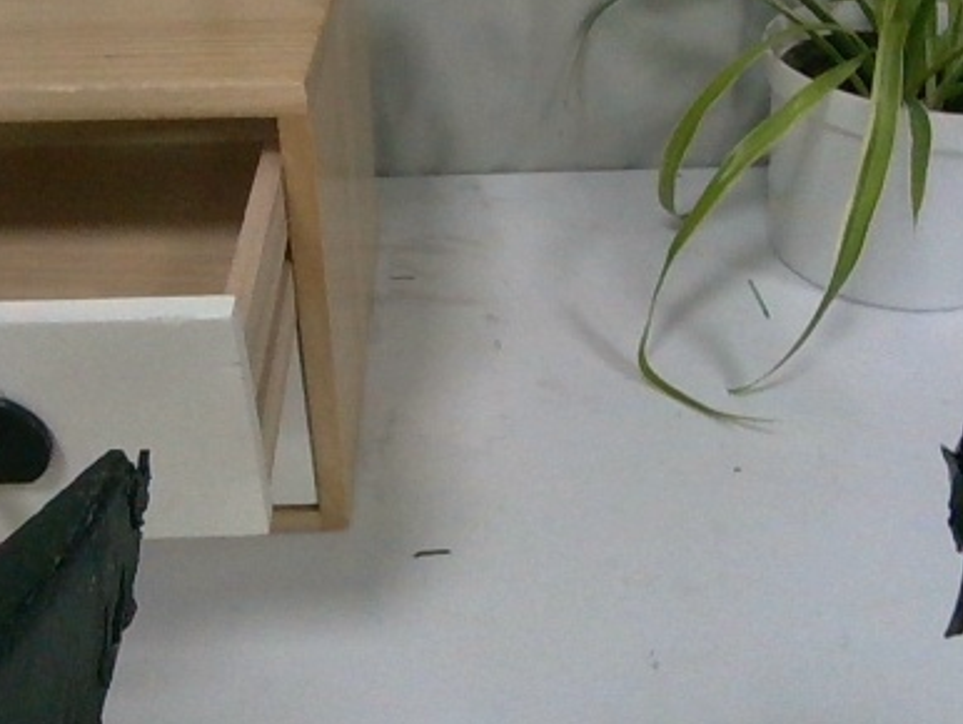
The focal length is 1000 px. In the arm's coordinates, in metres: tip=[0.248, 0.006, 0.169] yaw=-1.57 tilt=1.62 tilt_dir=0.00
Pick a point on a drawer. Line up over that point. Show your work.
Drawer: at (1, 370)
Where the gripper would land: below the picture
Gap right in the picture ≈ -0.115 m
Gap up in the picture ≈ 0.125 m
Picture right, in the arm's axes = (cos(yaw), sin(yaw)) = (cos(-1.57), sin(-1.57)) = (0.001, -1.000)
Picture up, in the arm's axes = (-sin(yaw), cos(yaw)) = (1.000, 0.001)
Move = gap right × picture right + gap up × picture up = -0.115 × (0.001, -1.000) + 0.125 × (1.000, 0.001) = (0.125, 0.115) m
Goal = tip + move = (0.248, 0.006) + (0.125, 0.115) = (0.373, 0.121) m
Length of the move = √(0.125² + 0.115²) = 0.170 m
Lined up already (within 0.02 m)? 0.170 ≥ 0.02, so no
